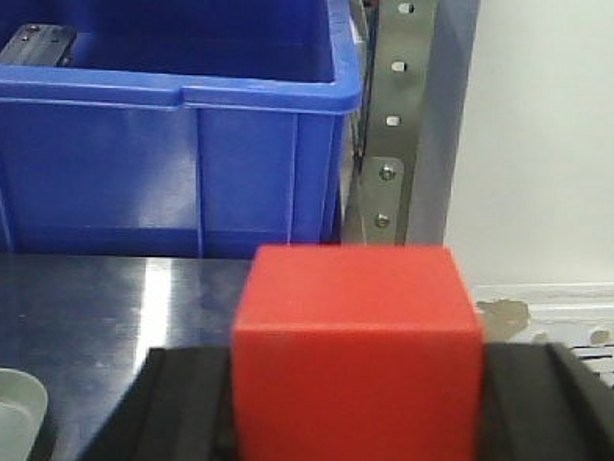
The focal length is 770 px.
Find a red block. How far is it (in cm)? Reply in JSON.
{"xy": [359, 339], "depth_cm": 9.7}
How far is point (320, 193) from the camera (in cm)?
55.5
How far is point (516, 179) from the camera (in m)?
0.807
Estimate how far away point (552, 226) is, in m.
0.836
